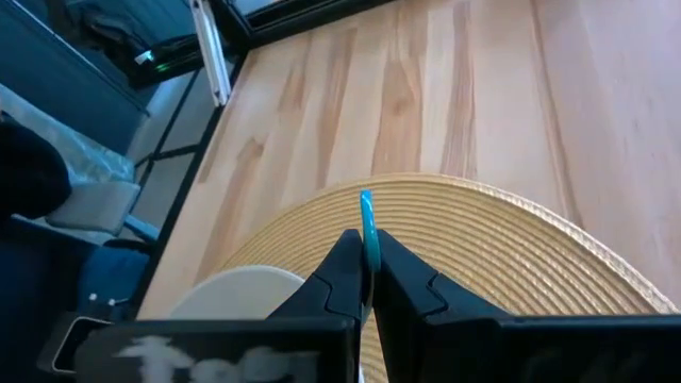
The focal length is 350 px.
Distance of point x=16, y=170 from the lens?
About 0.646 m from the camera.

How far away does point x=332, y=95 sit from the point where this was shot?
Somewhere near 0.382 m.

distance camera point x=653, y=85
Approximately 0.231 m.

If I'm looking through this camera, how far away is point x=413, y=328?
Depth: 0.065 m.

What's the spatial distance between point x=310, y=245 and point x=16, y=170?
approx 0.690 m

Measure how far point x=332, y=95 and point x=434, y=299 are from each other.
~0.342 m

